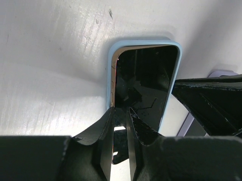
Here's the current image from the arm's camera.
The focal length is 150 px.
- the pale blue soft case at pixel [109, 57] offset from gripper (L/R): left: 8 mm
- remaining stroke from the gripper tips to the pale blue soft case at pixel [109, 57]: 38 mm
